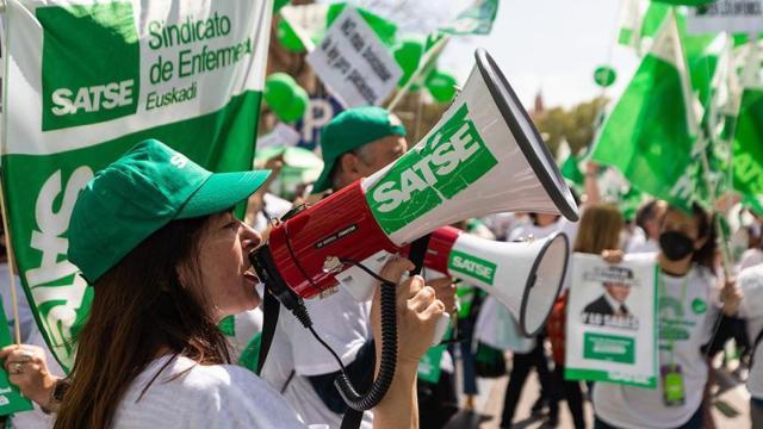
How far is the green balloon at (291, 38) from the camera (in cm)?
730.5
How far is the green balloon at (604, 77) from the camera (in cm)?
515.6
